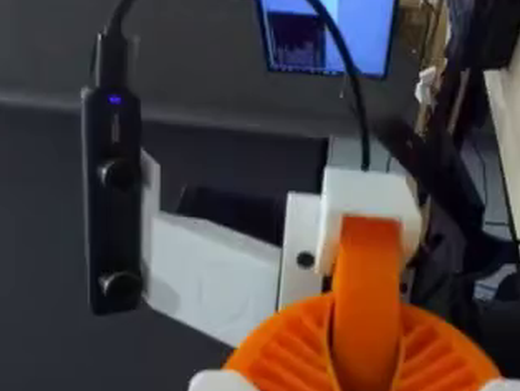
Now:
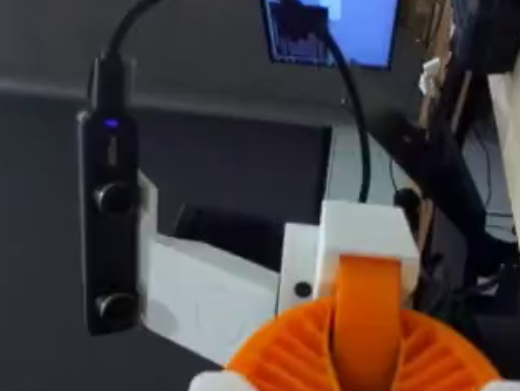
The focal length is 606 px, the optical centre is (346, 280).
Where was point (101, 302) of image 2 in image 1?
[104, 281]
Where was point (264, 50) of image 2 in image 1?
[261, 60]
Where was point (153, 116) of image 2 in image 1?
[151, 128]
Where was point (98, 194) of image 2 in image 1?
[101, 171]
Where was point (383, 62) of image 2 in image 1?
[379, 71]
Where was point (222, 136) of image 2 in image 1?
[220, 147]
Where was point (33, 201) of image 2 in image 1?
[32, 212]
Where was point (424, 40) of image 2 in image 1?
[420, 50]
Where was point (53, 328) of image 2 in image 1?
[51, 338]
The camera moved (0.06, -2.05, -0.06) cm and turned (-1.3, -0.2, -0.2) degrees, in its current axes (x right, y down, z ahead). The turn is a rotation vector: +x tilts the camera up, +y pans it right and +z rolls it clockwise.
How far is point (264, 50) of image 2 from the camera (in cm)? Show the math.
Same point in image 1: (261, 60)
Lens distortion: small
Without the rotation = (261, 60) rotated by (1.3, 0.2, 0.2) degrees = (263, 44)
Shift in y = 44 - 50 = -6 px, too small to triangulate
Estimated depth ≈ 321.1 cm
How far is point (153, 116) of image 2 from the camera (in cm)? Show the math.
Same point in image 1: (151, 128)
Lens distortion: small
Without the rotation = (151, 128) rotated by (1.3, 0.2, 0.2) degrees = (153, 113)
Shift in y = 113 - 116 = -3 px, too small to triangulate
Estimated depth ≈ 346.3 cm
